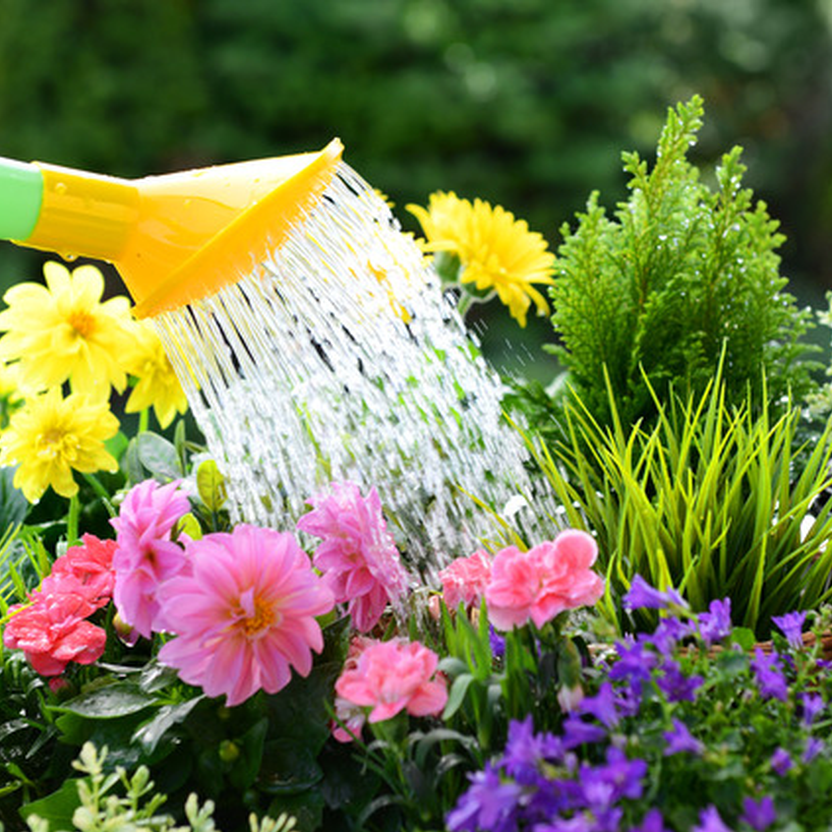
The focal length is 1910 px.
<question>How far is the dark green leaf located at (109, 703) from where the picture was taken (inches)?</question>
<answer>31.8 inches</answer>
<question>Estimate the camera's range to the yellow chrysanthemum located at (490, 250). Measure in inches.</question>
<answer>42.1 inches</answer>
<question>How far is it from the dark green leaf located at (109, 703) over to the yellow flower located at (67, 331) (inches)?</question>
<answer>8.9 inches</answer>
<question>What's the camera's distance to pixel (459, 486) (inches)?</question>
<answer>34.9 inches</answer>
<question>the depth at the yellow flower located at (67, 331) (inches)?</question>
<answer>37.5 inches</answer>
